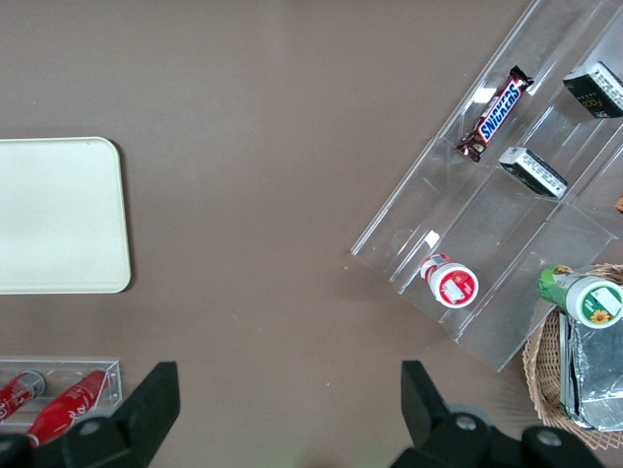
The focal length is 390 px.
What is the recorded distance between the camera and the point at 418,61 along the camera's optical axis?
0.577 meters

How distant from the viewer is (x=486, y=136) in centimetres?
51.4

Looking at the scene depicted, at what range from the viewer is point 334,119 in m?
0.599

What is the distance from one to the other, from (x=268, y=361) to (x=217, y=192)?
29.7 cm

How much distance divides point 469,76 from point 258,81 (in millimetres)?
316

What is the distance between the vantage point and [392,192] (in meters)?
0.611

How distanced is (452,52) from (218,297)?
526 mm

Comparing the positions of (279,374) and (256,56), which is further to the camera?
(279,374)

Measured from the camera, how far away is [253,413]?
0.688 m

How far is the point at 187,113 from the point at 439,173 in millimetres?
401

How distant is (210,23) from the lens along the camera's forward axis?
1.927 ft

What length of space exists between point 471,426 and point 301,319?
56.5 cm

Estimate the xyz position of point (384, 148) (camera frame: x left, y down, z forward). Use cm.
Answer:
(-11.3, -13.3, 60.1)

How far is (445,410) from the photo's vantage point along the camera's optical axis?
4.19 inches

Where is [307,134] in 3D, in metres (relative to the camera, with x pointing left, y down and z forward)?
(0.006, -0.154, 0.605)

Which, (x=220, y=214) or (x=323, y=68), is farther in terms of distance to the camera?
(x=220, y=214)

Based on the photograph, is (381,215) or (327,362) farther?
(327,362)

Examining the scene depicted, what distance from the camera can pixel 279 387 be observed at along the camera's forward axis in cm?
67.7

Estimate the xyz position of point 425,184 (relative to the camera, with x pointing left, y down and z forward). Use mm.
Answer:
(-177, -76, 603)

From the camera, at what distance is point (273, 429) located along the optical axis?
2.264 feet

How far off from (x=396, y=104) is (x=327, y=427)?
54.7 cm
